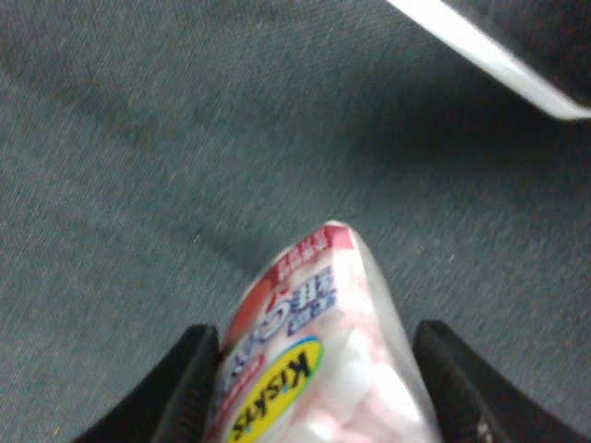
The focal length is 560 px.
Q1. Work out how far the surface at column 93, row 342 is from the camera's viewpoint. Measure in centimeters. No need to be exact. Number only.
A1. 23

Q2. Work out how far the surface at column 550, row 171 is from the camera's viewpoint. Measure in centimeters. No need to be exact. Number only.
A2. 22

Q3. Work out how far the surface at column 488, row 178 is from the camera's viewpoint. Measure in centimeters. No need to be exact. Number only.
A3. 22

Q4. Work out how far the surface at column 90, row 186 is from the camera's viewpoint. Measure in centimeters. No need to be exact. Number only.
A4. 22

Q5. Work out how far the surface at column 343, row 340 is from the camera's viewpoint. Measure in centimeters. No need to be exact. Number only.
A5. 9

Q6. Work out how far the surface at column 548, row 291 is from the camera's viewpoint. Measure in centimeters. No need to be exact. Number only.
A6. 23

